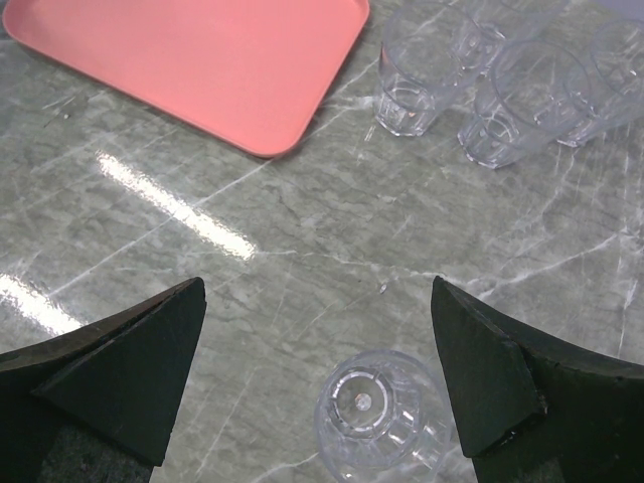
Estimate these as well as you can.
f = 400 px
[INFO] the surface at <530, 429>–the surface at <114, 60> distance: 441 mm
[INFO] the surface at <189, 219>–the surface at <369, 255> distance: 162 mm
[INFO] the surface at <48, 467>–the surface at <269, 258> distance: 275 mm
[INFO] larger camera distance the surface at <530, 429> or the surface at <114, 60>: the surface at <114, 60>
